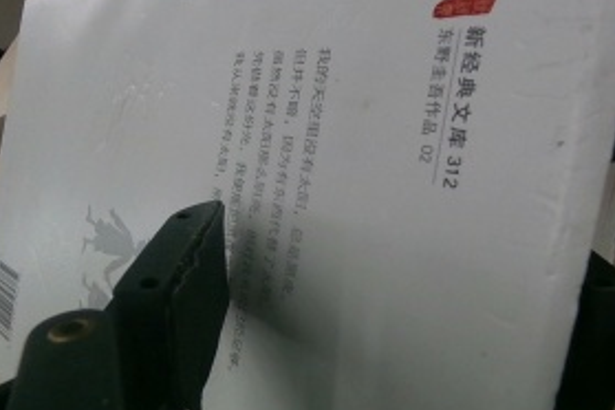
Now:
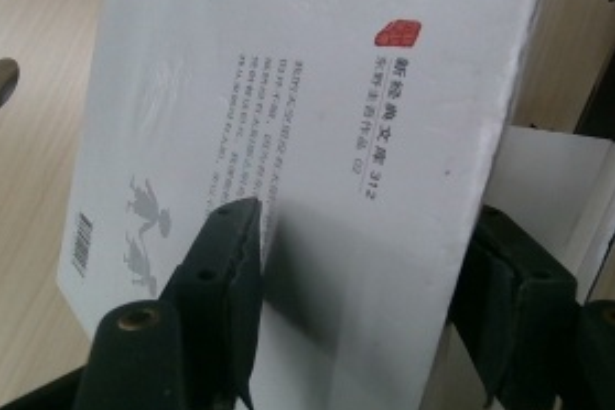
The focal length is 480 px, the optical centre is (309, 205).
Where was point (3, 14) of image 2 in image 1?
[9, 77]
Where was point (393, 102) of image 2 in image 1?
moved
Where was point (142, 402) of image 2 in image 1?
on the gripper
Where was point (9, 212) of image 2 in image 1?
out of view
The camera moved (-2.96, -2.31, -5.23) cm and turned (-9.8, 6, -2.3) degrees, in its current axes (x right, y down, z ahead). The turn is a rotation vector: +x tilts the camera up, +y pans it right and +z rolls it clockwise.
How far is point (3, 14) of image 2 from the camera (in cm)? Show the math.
Match in image 1: (9, 77)
Lens distortion: small
With the camera's turn undone = (9, 77) rotated by (9.8, -6, 2.3) degrees = (-83, -46)
Disparity in x = -83 − 3 = -86 px
Pixels from centre = -83 − 309 = -392 px
Depth = (focal length × move right − pixels from centre × move ahead) / disparity = (480 × (-2.96) − (-392) × (-5.23)) / (-86) = (-1420.8 − 2050.16) / (-86) = -3470.96 / (-86) = 40.4 cm
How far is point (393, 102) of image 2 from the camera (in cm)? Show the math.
Match in image 1: it moved, so can't triangulate
Estimated depth ≈ 9.0 cm
